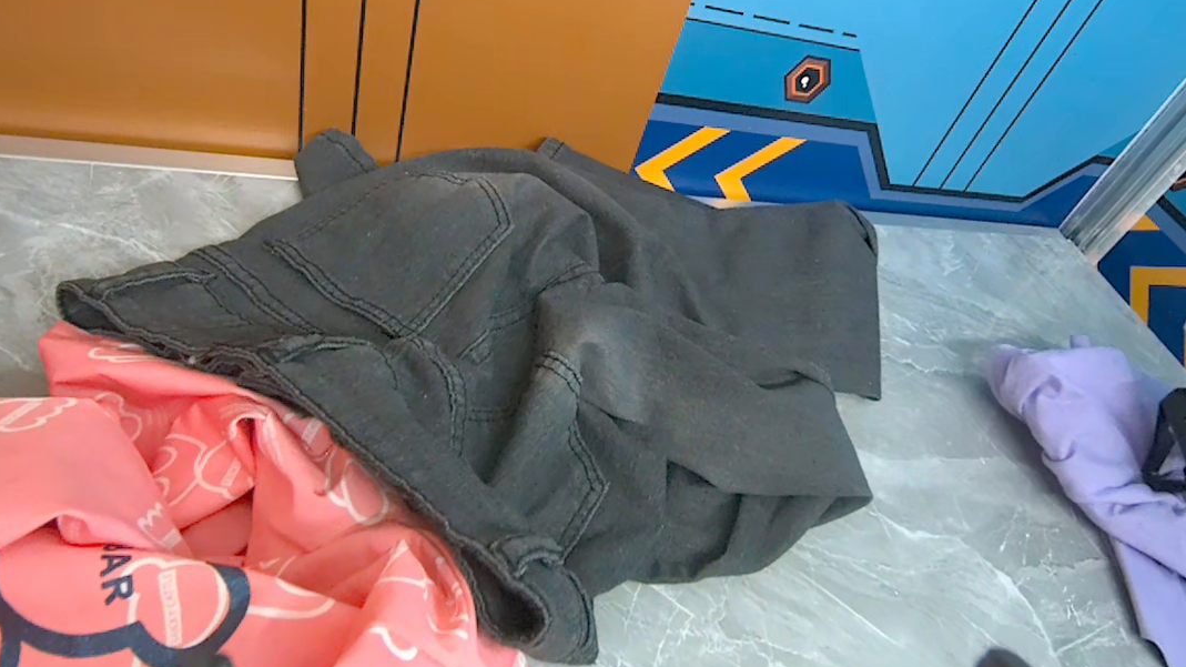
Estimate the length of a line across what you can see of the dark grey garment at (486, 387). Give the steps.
Physical span ≈ 44.2 cm
Edges: (55, 296), (861, 467)
Span in the image = √((861 - 55)² + (467 - 296)²) = 824 px
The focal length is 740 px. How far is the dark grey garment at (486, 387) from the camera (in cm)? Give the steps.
Depth = focal length × physical span / span in the image = 740 × 44.2 / 824 = 39.7 cm
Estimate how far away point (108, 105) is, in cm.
51.5
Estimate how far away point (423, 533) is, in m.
0.264
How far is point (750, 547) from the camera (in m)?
0.424
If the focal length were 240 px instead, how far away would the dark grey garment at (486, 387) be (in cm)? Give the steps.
Depth = focal length × physical span / span in the image = 240 × 44.2 / 824 = 12.9 cm
